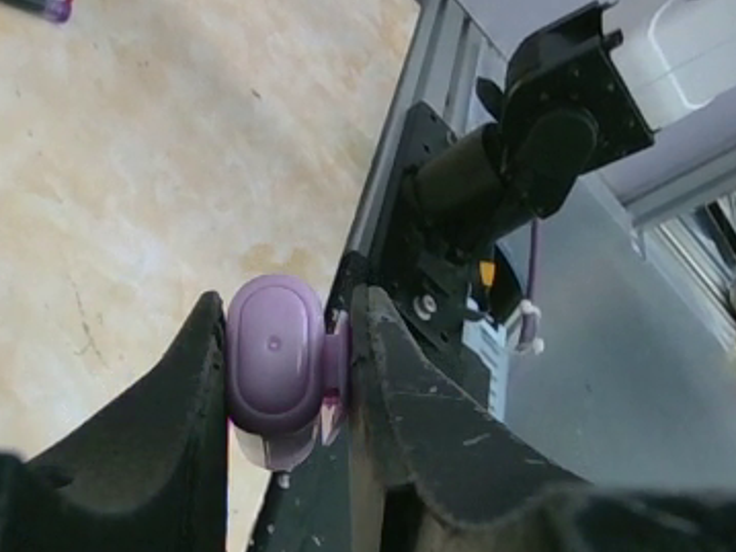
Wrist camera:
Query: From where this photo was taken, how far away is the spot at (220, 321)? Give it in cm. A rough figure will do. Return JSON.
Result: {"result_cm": 12}
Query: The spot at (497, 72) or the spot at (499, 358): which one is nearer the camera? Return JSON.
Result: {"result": "spot at (499, 358)"}
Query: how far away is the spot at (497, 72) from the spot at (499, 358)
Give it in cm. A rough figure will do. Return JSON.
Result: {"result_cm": 33}
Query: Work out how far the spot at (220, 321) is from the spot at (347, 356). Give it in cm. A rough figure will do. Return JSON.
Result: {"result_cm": 2}
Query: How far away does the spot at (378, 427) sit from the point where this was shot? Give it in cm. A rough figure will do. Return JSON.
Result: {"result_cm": 9}
